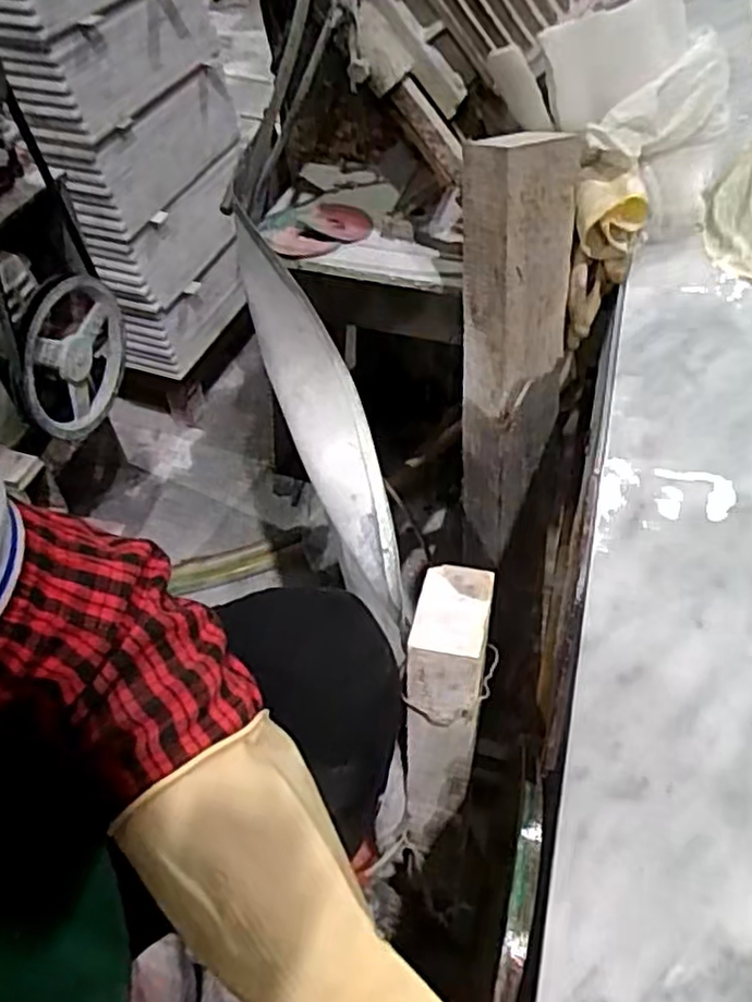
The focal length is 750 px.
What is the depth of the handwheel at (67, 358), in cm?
92.9
